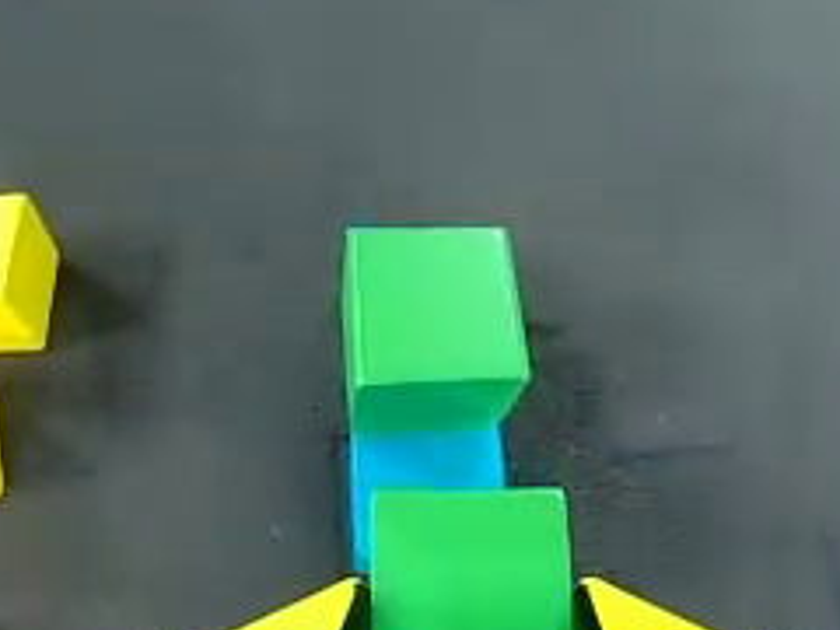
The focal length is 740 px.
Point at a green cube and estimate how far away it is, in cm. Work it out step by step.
Pixel: (470, 593)
Endpoints: (372, 584), (572, 584)
Size in the image = 572 - 372 = 200 px
True size ≈ 2.9 cm
Depth = focal length · true size / size in the image = 740 · 2.9 / 200 = 10.7 cm
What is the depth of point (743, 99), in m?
0.26
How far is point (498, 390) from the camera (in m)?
0.13
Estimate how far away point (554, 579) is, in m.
0.10
